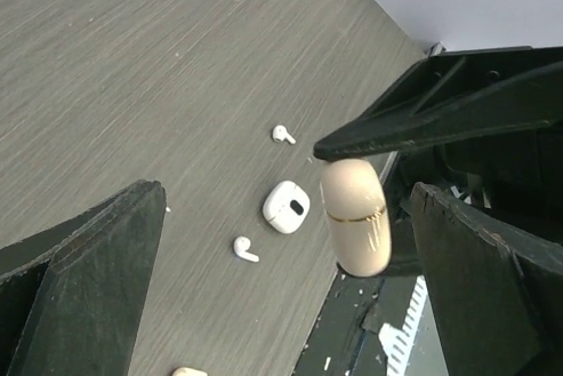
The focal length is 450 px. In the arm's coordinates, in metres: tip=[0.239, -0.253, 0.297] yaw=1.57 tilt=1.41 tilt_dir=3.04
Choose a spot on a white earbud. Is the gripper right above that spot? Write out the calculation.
White earbud: at (241, 246)
Spot straight below the gripper: (103, 301)
Offset right in the image ≈ 0.116 m
Offset up in the image ≈ 0.059 m
Image right, in the arm's axes = (cos(yaw), sin(yaw)) = (cos(1.57), sin(1.57)) = (0.001, 1.000)
Image up, in the arm's axes = (-sin(yaw), cos(yaw)) = (-1.000, 0.001)
Move = offset right × image right + offset up × image up = 0.116 × (0.001, 1.000) + 0.059 × (-1.000, 0.001) = (-0.059, 0.116) m
Goal = tip + move = (0.239, -0.253) + (-0.059, 0.116) = (0.180, -0.137) m
Length of the move = √((-0.059)² + 0.116²) = 0.130 m
Lined up (within 0.02 m)? 0.130 ≥ 0.02, so no
